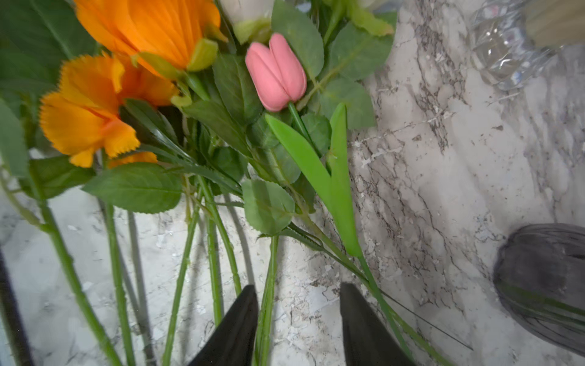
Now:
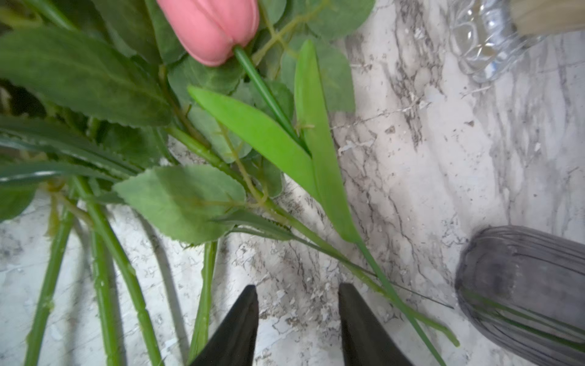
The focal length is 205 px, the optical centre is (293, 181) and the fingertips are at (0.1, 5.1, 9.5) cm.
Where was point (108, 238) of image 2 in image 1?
[217, 222]
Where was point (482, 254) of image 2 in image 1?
[522, 252]
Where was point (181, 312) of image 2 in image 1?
[258, 273]
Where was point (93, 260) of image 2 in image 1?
[208, 232]
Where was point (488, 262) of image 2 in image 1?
[530, 259]
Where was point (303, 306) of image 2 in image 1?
[346, 280]
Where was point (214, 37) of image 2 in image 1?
[280, 94]
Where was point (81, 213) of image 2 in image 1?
[203, 207]
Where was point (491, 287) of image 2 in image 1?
[535, 284]
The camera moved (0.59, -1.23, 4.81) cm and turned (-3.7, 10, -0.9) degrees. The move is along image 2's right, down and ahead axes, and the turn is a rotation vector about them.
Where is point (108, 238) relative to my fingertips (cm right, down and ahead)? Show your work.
Same point in image 1: (217, 222)
Lens distortion: small
With the camera's turn undone = (217, 222) rotated by (3.7, -10, 0.9) degrees = (174, 210)
Shift in x = 174 − 108 = 66 px
Pixels from centre = 174 − 293 = -119 px
Depth = (focal length × move right − pixels from centre × move ahead) / shift = (205 × 0.59 − (-119) × 4.81) / 66 = (120.95 − (-572.39)) / 66 = 693.34 / 66 = 10.5 cm
Right of the camera ≈ -9.6 cm
Down from the camera ≈ 2.7 cm
From the fingertips = (right, down, depth) − fingertips = (-9.6, 2.7, 10.5) − (0.1, 5.1, 9.5) = (-9.7, -2.4, 1.0) cm
Would closing now pinch that exact spot? no
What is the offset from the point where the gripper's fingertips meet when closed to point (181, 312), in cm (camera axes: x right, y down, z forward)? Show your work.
Same point in image 1: (258, 273)
Lens distortion: small
With the camera's turn undone = (258, 273) rotated by (3.7, -10, 0.9) degrees = (220, 260)
Shift in y = 260 − 312 = -52 px
Pixels from centre = 260 − 181 = 79 px
Depth = (focal length × move down − pixels from centre × move ahead) / shift = (205 × (-1.23) − 79 × 4.81) / (-52) = (-252.15 − 379.99) / (-52) = -632.14 / (-52) = 12.2 cm
Right of the camera ≈ -6.7 cm
Down from the camera ≈ 7.3 cm
From the fingertips = (right, down, depth) − fingertips = (-6.7, 7.3, 12.2) − (0.1, 5.1, 9.5) = (-6.8, 2.2, 2.7) cm
Would closing now pinch that exact spot? no
